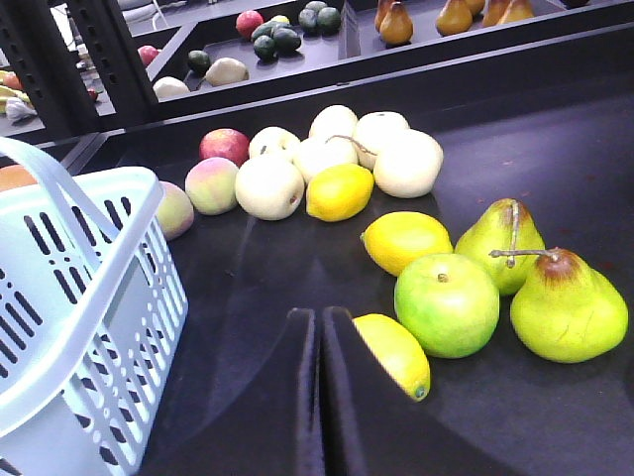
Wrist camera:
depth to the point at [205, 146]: 71.0 cm
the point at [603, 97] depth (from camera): 71.0 cm
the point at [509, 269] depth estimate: 40.2 cm
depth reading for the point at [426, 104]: 79.0 cm
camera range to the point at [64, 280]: 51.8 cm
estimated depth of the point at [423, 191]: 57.8 cm
